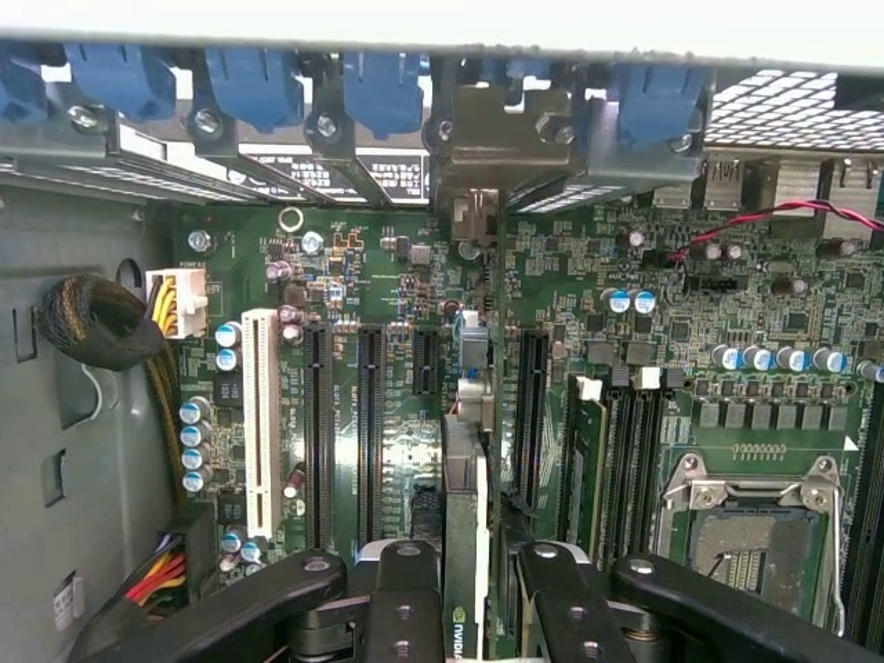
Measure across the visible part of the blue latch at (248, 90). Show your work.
Real span ≈ 1.3 cm
Opposite edges: (213, 90), (301, 90)
Apparent span = 301 - 213 = 88 px
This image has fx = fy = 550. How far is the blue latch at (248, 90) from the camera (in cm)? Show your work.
Depth = focal length · real span / apparent span = 550 · 1.3 / 88 = 8.1 cm
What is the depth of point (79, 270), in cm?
15.9
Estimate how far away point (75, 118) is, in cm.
8.9
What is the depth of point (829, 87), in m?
0.107
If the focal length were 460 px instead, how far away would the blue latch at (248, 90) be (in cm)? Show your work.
Depth = focal length · real span / apparent span = 460 · 1.3 / 88 = 6.8 cm
